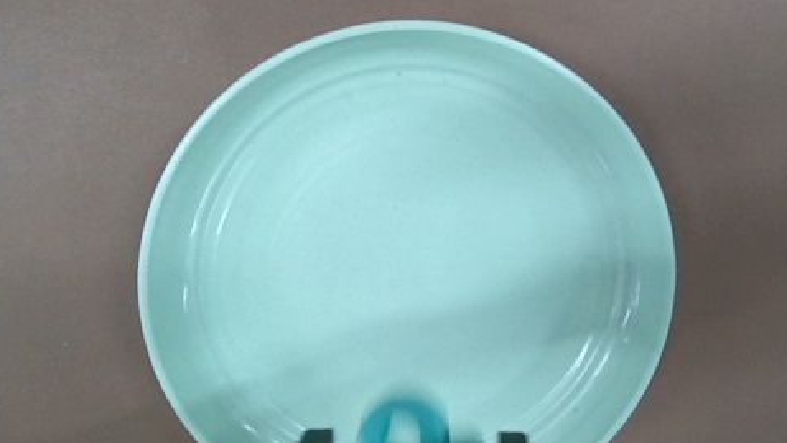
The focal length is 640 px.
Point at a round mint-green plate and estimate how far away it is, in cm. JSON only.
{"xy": [407, 242], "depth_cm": 25.2}
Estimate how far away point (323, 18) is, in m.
0.23
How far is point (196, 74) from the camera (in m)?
0.23
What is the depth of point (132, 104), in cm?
23.4
